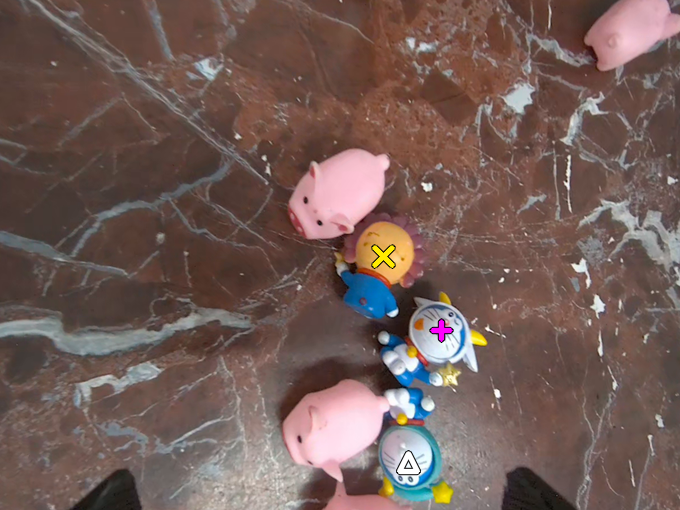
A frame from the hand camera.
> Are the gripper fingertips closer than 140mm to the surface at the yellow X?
Yes
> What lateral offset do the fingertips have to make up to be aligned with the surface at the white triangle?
Right 41mm
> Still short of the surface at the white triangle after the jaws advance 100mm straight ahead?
No
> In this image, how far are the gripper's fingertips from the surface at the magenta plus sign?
Approx. 104mm
